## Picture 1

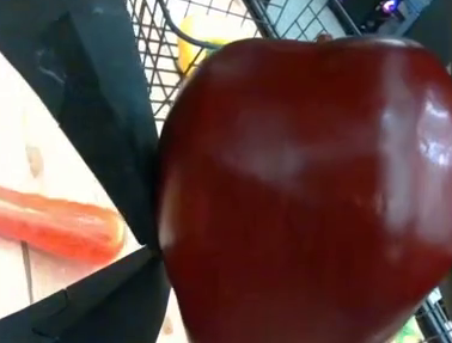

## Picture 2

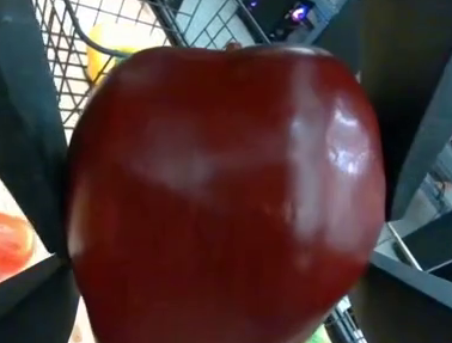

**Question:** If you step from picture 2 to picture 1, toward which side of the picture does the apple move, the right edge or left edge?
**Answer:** Right edge.

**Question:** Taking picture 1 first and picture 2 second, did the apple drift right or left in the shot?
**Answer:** Left.

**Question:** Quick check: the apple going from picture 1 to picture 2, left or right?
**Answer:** Left.

